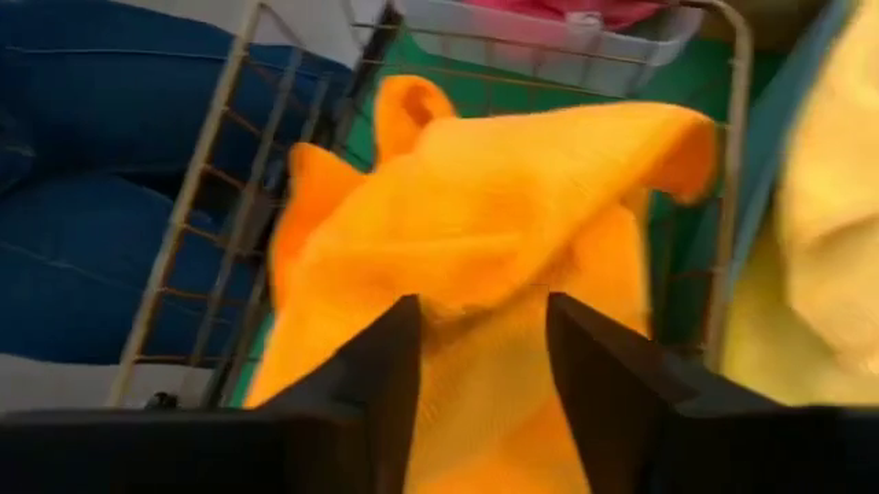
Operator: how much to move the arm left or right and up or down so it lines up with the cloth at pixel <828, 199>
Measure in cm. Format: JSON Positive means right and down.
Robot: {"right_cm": 12.3, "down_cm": -1.8}
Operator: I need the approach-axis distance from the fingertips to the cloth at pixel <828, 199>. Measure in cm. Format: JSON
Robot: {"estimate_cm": 5.1}
